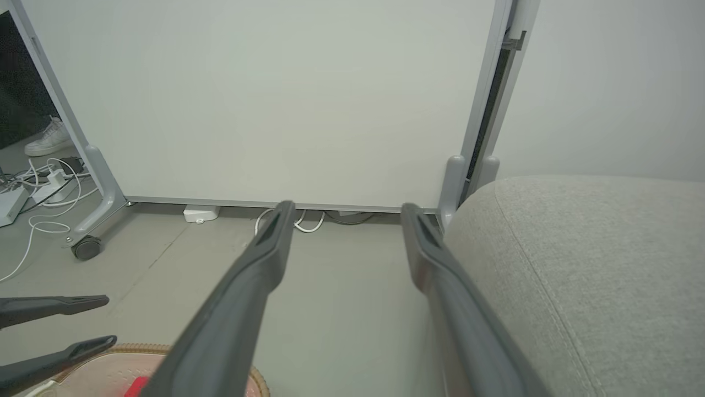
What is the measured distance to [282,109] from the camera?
607mm

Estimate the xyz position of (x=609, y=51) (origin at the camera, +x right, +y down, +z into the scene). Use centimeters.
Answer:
(49.7, -27.9, 48.1)

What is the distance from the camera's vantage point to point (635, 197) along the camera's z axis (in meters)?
0.285

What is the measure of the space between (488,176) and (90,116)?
3.298 ft

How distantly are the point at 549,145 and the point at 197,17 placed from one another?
0.798 metres

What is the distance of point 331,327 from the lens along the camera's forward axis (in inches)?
21.42

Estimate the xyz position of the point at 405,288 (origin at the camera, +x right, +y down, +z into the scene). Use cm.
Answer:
(12.8, 21.0, 62.1)

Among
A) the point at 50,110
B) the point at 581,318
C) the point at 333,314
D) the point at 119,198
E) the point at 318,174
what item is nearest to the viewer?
the point at 581,318

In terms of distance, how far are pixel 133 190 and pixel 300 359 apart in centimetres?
69.4

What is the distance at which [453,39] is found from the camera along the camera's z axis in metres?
0.503

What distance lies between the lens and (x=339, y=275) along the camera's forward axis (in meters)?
0.651

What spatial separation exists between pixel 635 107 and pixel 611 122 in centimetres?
5.1

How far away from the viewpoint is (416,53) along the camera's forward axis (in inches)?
20.58

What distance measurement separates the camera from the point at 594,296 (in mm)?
198

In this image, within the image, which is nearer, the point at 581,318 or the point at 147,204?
the point at 581,318

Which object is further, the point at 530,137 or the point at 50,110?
the point at 50,110

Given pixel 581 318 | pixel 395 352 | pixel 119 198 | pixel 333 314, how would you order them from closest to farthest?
pixel 581 318 < pixel 395 352 < pixel 333 314 < pixel 119 198

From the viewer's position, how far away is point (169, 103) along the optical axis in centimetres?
61.7

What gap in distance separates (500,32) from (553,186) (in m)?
0.340

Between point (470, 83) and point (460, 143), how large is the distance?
132 mm

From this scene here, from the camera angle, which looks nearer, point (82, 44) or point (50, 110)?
point (82, 44)

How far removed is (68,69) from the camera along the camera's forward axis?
0.585 meters

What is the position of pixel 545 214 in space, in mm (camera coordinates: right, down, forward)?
(211, 18, 285)
